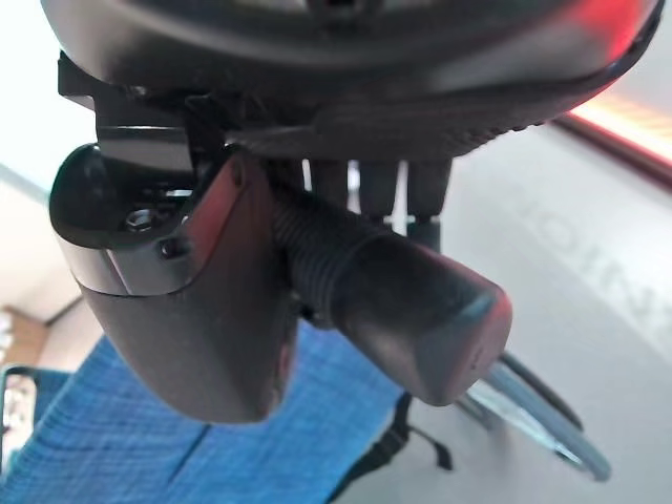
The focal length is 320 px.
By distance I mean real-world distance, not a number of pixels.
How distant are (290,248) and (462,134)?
0.163 feet

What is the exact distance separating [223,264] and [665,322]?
0.72 metres

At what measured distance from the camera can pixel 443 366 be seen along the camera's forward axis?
0.217ft

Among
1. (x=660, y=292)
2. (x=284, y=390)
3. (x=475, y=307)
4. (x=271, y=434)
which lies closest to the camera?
(x=475, y=307)

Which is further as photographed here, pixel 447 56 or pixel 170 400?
pixel 170 400

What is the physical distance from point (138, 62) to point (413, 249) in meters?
0.06

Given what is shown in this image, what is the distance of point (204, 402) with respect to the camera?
0.08 metres

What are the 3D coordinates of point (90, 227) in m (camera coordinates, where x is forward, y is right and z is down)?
(0.053, -0.040, -0.006)

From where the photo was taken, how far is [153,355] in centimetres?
6.7

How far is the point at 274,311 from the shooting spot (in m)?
0.08

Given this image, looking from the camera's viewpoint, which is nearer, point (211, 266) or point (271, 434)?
point (211, 266)

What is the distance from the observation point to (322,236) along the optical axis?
0.279 ft

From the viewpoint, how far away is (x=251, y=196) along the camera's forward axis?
0.225 ft

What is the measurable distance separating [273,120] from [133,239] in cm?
3.1

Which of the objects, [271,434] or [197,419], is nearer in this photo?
[197,419]

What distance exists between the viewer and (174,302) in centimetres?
5.9

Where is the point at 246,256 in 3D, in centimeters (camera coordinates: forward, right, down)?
(7.0, -2.0, -0.1)

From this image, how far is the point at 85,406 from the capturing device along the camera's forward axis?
146 mm

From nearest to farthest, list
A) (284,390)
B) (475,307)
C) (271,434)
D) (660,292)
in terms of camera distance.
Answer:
(475,307) → (284,390) → (271,434) → (660,292)

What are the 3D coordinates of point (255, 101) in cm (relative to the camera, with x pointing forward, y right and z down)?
(5.3, -1.3, -2.7)

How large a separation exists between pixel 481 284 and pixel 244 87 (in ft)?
0.20

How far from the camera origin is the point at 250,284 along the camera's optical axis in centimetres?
7.2

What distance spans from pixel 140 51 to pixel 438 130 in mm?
50
